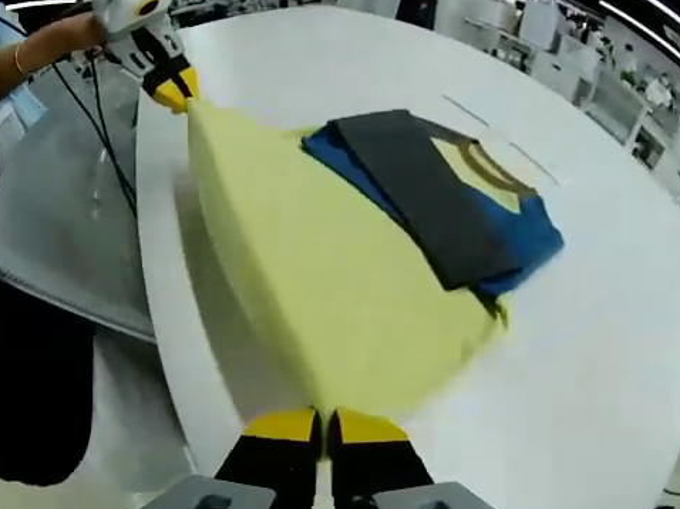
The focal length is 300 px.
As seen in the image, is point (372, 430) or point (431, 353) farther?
point (431, 353)

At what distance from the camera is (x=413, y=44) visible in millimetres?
800

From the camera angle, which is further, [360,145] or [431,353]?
[360,145]

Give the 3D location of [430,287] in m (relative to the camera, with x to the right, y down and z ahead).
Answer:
(0.076, 0.027, 0.244)

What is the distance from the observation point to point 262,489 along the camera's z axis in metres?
0.051

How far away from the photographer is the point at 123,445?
0.612 feet

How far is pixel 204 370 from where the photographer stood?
8.15 inches

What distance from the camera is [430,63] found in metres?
0.671

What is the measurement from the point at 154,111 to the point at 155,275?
0.438 m

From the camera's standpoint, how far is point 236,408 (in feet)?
0.629

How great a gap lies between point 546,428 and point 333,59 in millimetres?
797

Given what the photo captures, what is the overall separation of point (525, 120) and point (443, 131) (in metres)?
0.277

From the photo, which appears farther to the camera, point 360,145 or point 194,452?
point 360,145

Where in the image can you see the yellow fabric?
(330, 273)

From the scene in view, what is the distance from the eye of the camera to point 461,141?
40.6cm

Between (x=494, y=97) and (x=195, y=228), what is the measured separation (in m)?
0.672

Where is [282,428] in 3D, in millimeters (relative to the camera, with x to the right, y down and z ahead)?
(-18, 57, 86)

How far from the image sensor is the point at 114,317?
7.88 inches
